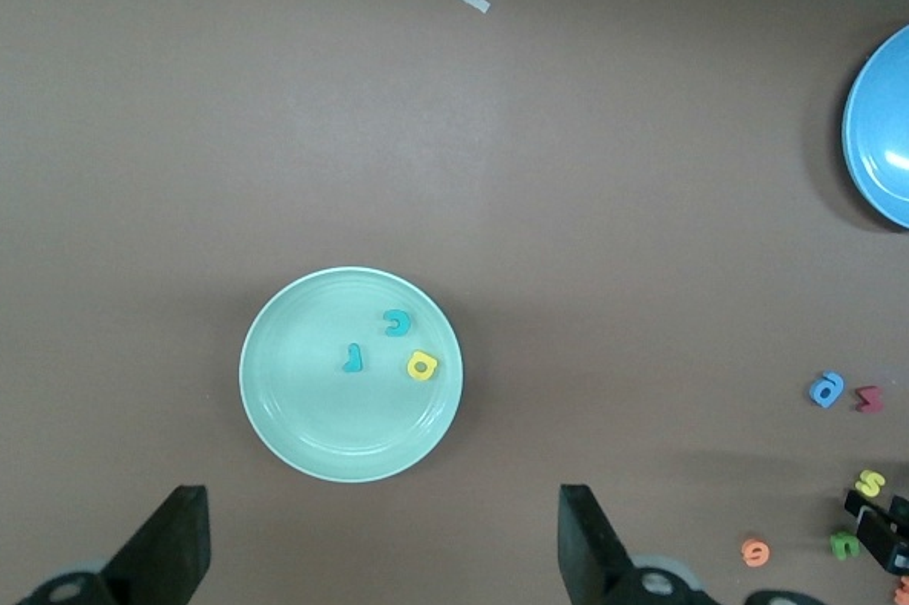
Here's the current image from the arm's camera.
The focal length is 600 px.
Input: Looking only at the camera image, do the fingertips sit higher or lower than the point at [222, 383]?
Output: lower
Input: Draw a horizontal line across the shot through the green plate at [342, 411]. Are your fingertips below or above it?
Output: below
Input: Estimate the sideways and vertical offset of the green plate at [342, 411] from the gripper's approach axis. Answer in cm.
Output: left: 6.5, then down: 9.9
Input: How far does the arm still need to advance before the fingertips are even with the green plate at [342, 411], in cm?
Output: 37.7
